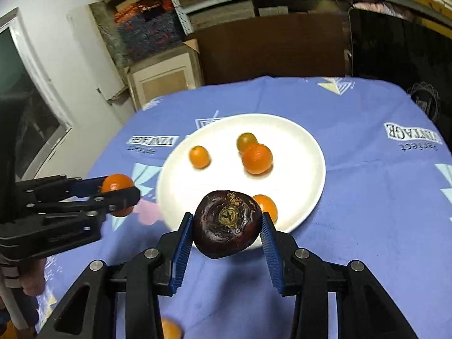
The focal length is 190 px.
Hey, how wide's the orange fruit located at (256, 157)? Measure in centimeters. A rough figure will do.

4 cm

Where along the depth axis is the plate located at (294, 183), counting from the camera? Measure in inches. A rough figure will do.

10 in

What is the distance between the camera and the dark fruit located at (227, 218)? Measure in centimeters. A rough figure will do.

11 cm

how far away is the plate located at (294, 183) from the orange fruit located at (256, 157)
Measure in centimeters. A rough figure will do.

7 cm

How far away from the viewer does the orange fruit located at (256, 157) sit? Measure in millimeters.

263 mm

